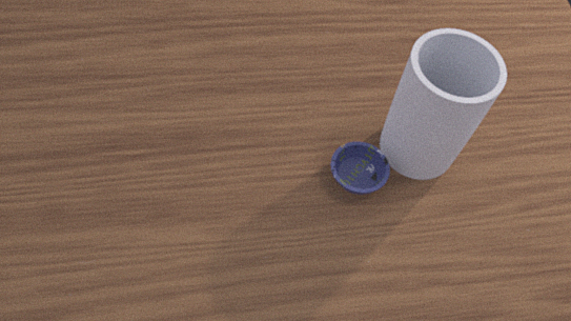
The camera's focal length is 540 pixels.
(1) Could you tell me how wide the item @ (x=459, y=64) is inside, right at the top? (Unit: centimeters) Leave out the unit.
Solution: 6
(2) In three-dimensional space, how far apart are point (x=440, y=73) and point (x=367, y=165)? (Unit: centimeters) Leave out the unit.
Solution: 10
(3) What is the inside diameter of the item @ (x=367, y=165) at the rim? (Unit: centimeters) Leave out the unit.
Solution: 4
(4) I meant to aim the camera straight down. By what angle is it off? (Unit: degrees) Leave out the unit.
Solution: 33
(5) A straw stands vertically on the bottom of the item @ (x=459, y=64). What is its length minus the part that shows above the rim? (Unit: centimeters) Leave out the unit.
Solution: 11
